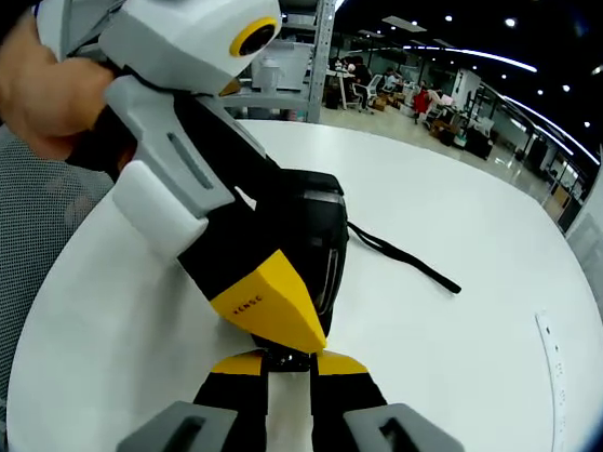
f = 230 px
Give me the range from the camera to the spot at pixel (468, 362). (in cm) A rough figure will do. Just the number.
12
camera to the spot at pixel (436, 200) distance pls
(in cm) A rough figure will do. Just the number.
30
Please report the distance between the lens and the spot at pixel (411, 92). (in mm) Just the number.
4110
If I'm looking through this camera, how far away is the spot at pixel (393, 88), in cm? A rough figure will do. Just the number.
427
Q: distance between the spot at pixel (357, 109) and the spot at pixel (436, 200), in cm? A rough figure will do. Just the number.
441
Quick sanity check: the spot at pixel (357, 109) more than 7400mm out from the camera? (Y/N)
N
